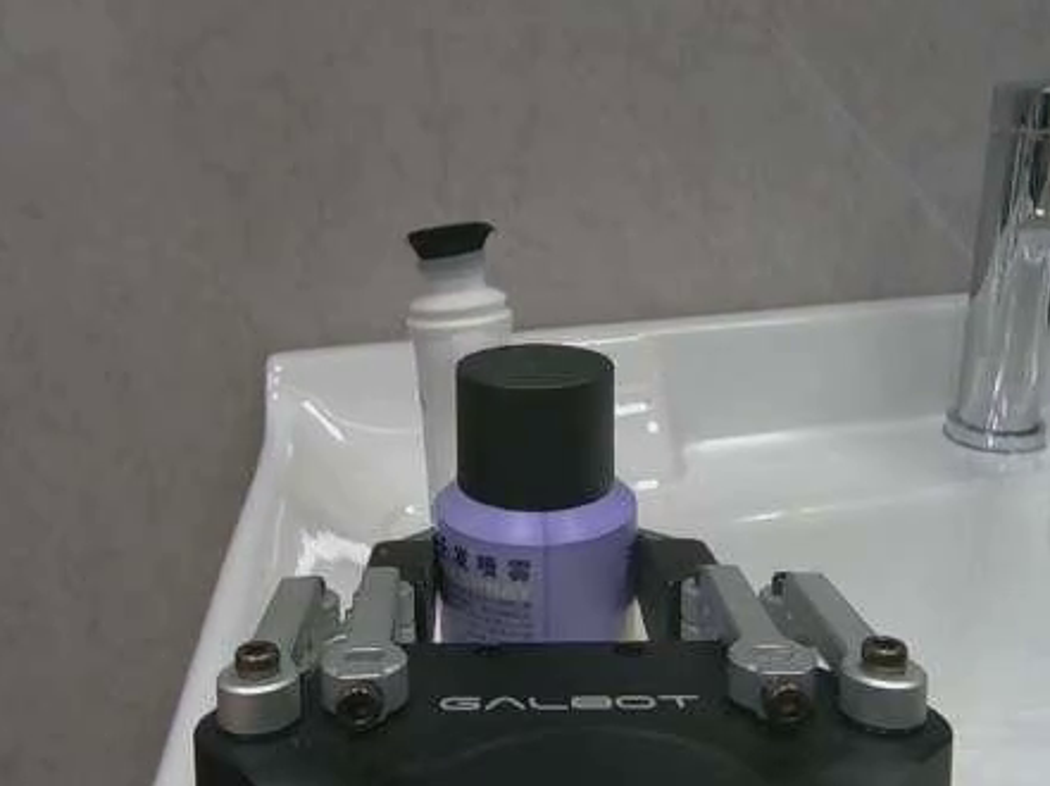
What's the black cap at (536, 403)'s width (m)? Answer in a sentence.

The black cap at (536, 403) has a width of 0.03 m.

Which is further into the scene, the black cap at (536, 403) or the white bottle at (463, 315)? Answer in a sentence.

Between the black cap at (536, 403) and the white bottle at (463, 315), the greater distance from the camera belongs to the white bottle.

